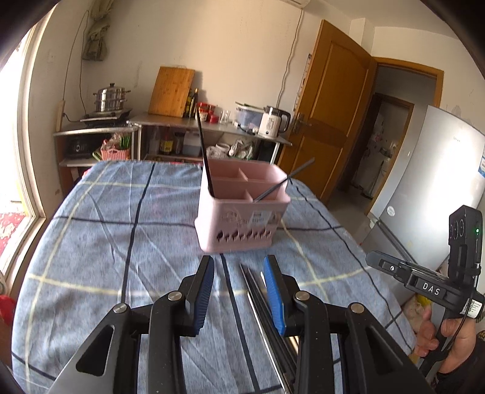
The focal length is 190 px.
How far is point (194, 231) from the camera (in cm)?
36.0
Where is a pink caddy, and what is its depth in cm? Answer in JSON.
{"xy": [242, 212], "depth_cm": 29.8}
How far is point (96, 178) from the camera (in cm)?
40.9
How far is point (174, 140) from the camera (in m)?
1.428
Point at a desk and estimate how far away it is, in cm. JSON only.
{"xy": [91, 242], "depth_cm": 25.3}
